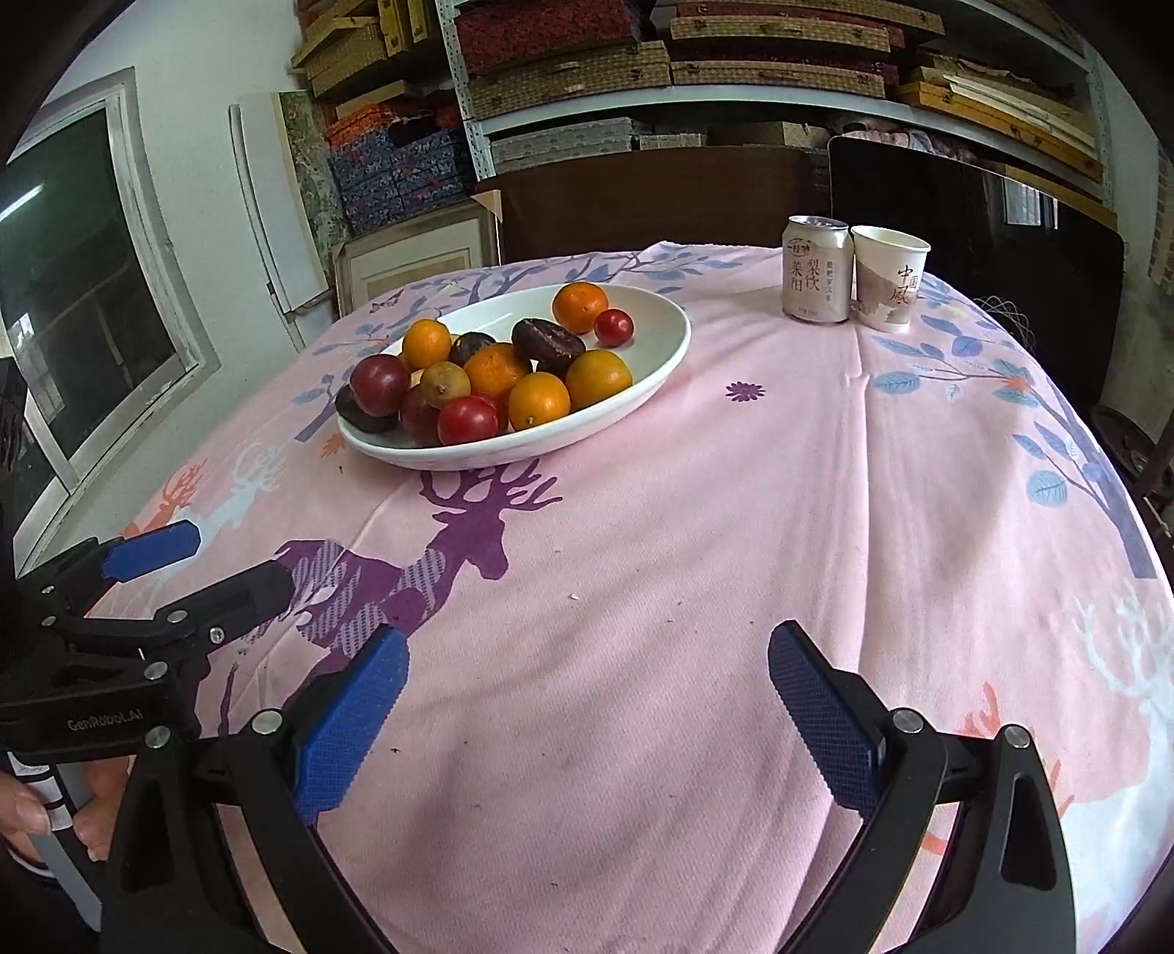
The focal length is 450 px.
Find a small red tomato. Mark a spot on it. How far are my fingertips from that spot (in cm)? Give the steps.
Where the fingertips would meet: pixel (594, 625), depth ≈ 12.9 cm
Small red tomato: pixel (467, 419), depth ≈ 21.5 cm
Forward = object depth - fingertip depth = 21.5 - 12.9 = 8.6 cm
Right of the fingertips ≈ -6.2 cm
Down from the fingertips ≈ -7.6 cm
Straight-line distance = √(forward² + right² + down²) = √(8.6² + (-6.2)² + (-7.6)²) = 13.0 cm
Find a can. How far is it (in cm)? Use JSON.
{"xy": [817, 246], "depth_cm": 28.9}
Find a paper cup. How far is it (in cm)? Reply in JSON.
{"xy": [890, 260], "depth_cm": 26.1}
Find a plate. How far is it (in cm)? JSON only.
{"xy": [654, 329], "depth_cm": 31.7}
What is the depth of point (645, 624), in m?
0.171
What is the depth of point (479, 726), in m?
0.149
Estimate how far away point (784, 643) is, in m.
0.102
